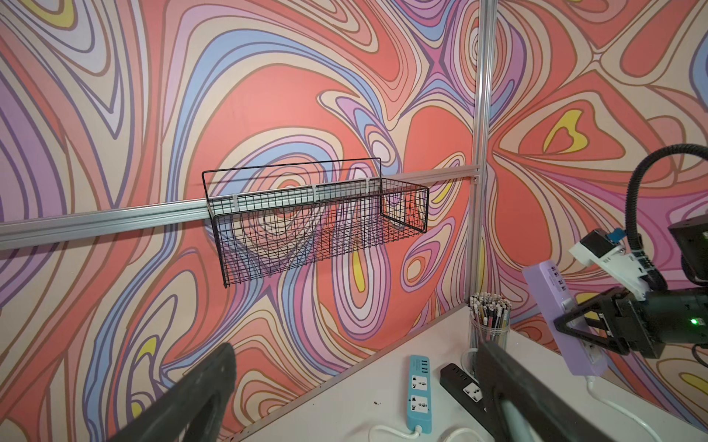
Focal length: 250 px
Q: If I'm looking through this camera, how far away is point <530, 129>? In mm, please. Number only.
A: 688
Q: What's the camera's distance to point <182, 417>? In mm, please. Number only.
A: 68
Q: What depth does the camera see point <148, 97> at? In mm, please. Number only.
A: 388
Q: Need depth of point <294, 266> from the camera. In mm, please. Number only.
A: 561
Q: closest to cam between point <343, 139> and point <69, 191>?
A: point <69, 191>
